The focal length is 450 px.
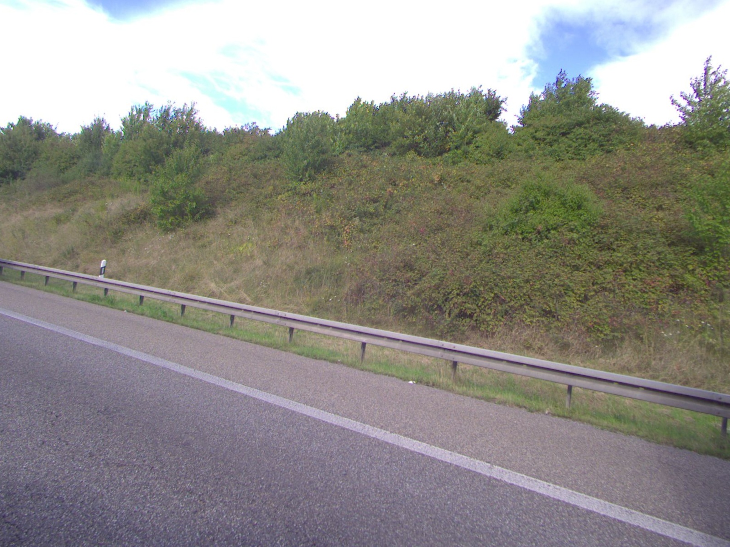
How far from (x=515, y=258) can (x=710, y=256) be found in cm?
473

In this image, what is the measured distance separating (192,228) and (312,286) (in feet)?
37.2

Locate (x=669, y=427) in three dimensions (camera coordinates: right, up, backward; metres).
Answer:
(5.26, -2.57, -7.77)

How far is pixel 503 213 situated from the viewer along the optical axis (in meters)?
14.3

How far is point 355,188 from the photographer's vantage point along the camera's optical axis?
2247 centimetres

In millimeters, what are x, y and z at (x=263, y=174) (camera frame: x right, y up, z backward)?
(-6365, 5975, -28469)

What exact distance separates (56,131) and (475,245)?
6318cm

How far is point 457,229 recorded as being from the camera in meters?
15.6

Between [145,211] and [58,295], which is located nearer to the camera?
[58,295]

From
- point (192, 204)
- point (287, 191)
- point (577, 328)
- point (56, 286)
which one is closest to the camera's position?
point (577, 328)

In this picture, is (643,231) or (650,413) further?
(643,231)

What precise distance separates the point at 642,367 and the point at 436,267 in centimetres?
575

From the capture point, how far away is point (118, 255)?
22649mm

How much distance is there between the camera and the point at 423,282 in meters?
12.8

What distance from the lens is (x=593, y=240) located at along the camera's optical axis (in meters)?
12.7

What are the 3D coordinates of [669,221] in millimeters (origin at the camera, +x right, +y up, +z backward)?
(9452, 1552, -14106)

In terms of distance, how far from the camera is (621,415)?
7.92m

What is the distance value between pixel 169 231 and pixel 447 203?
15.4 metres

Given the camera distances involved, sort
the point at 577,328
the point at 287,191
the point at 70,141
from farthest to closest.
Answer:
the point at 70,141 → the point at 287,191 → the point at 577,328

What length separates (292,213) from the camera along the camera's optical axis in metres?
22.1

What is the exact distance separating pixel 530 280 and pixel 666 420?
461cm

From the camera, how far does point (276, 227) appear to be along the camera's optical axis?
21612 millimetres
